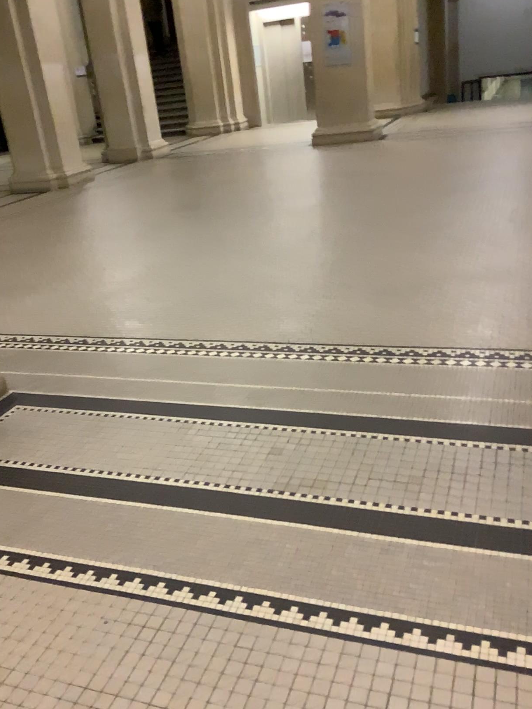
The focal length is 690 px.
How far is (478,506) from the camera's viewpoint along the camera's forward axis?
7.21 feet

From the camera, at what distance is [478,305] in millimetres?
3835

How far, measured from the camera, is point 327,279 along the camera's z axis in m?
4.52

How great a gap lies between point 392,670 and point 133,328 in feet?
9.18

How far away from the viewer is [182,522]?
2290mm

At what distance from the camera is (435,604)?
1839 mm

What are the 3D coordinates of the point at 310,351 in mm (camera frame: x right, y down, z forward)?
(225, -14, 3498)

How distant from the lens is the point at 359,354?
3.39 metres

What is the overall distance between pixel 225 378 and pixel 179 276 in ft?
5.68

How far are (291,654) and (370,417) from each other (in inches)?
49.0

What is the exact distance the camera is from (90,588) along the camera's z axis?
2035 mm

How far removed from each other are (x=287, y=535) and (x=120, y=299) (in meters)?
2.75

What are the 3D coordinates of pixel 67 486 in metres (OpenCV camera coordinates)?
(-0.74, 0.49, 2.58)

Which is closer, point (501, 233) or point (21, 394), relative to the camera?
point (21, 394)

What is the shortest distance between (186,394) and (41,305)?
6.07 ft

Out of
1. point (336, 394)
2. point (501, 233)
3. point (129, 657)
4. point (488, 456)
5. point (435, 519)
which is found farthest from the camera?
point (501, 233)

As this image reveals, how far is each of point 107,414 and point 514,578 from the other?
1877mm

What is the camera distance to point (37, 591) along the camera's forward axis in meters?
2.04

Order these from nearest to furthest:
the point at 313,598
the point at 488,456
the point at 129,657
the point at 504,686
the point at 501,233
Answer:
1. the point at 504,686
2. the point at 129,657
3. the point at 313,598
4. the point at 488,456
5. the point at 501,233

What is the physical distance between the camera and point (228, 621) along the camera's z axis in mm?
1852

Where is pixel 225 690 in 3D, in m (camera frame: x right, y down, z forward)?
(-0.10, 0.79, 1.65)

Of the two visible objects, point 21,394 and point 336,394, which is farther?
point 21,394
